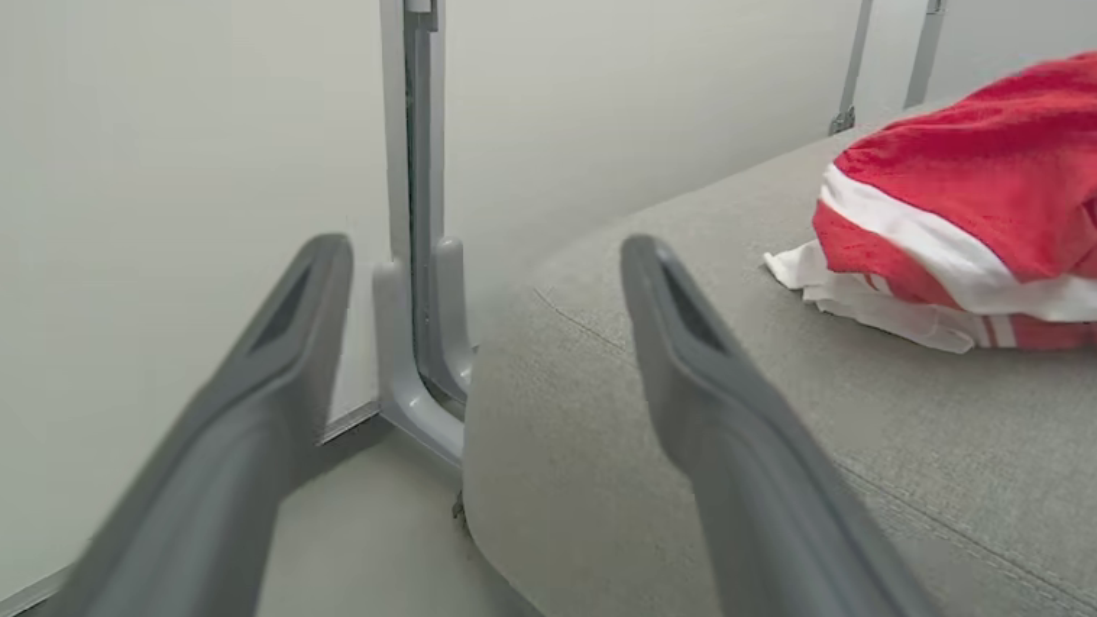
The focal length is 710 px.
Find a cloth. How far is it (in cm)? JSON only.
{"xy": [1002, 229], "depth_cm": 33.2}
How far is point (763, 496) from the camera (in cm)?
6.3
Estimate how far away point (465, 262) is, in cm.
82.6
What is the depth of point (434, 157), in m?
0.739
